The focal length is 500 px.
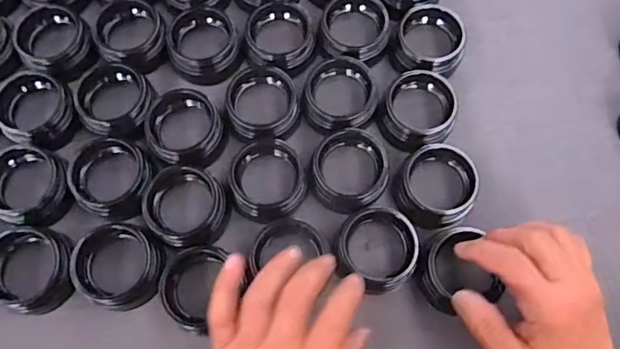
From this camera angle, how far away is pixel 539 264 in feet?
1.12

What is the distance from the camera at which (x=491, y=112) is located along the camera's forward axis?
1.535ft

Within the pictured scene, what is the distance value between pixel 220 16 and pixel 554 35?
32.9cm

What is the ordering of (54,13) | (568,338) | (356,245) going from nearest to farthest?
(568,338)
(356,245)
(54,13)

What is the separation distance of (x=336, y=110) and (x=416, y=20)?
0.363ft

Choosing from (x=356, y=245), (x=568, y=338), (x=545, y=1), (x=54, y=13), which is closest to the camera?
(x=568, y=338)

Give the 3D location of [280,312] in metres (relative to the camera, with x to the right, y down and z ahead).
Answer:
(-0.018, 0.085, 0.311)

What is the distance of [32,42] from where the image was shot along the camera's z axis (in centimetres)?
46.9

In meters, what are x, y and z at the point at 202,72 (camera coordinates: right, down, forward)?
(-0.100, -0.095, 0.470)

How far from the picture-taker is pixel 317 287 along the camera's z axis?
32.4 cm

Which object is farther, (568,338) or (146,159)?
(146,159)

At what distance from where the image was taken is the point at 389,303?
403mm

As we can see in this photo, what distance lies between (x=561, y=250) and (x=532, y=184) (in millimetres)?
110

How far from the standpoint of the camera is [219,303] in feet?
1.05

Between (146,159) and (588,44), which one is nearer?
(146,159)

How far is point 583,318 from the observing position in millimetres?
330

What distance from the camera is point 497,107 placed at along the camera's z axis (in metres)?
0.47

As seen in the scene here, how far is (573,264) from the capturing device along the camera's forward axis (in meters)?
0.35

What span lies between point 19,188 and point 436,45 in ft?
1.31

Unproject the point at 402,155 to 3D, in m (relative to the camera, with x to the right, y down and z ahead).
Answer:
(0.082, -0.017, 0.448)

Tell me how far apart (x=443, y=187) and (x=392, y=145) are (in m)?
0.06

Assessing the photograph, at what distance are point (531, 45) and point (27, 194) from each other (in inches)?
19.21

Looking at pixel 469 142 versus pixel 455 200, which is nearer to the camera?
pixel 455 200
